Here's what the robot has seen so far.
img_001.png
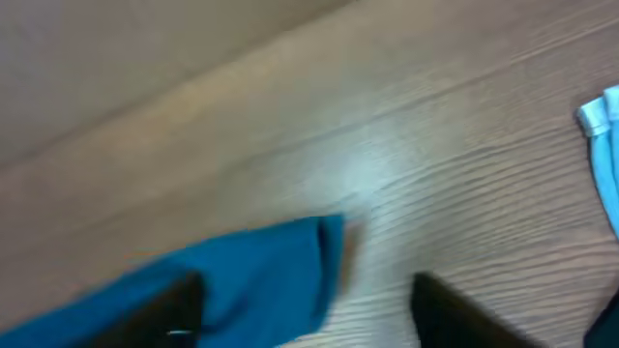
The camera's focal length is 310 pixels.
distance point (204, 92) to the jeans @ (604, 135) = 19.7 inches
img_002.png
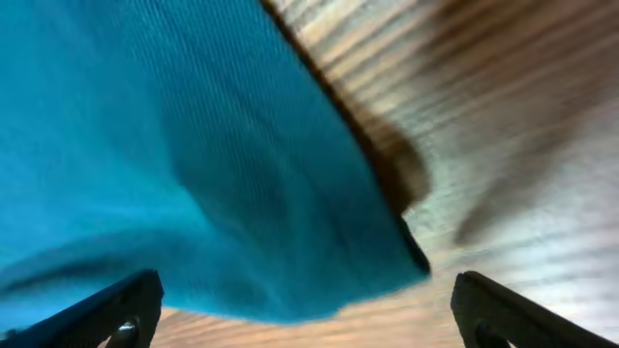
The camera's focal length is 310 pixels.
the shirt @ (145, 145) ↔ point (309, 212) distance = 2.3 inches
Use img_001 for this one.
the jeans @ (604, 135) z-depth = 12.9 inches
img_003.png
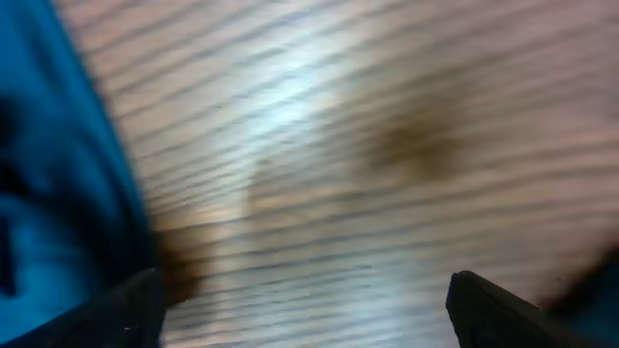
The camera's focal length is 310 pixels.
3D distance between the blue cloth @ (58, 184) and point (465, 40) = 7.7 inches
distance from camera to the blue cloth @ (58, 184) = 6.0 inches
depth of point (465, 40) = 4.7 inches
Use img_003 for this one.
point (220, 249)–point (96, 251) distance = 2.6 inches
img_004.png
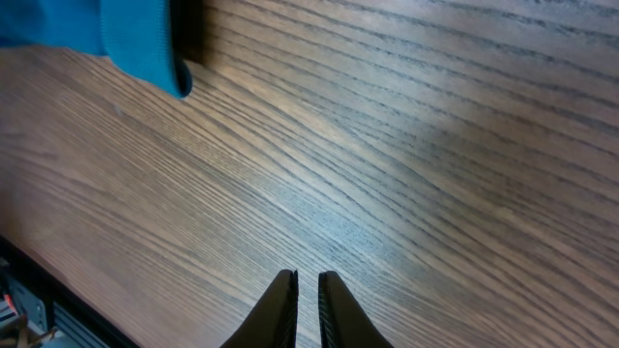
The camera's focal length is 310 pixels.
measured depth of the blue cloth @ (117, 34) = 6.9 inches
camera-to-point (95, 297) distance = 15.0 inches
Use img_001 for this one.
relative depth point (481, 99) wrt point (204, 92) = -4.0 inches
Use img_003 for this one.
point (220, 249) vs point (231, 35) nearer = point (231, 35)
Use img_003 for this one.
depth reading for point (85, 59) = 5.5 inches
